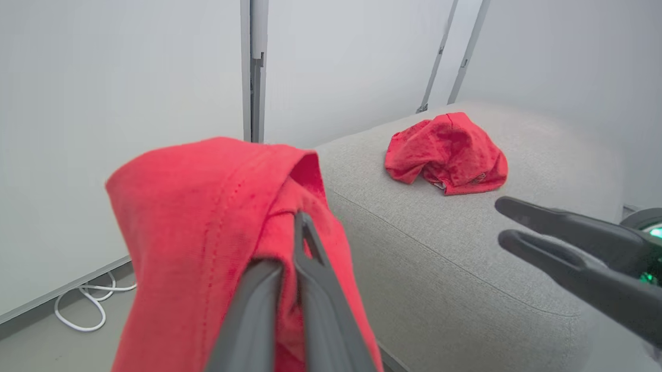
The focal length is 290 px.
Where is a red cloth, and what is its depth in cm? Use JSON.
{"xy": [444, 148], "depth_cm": 46.7}
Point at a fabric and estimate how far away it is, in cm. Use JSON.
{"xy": [481, 326], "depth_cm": 35.6}
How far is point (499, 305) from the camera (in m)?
0.348
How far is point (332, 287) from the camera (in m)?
0.071
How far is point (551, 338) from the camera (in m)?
0.322
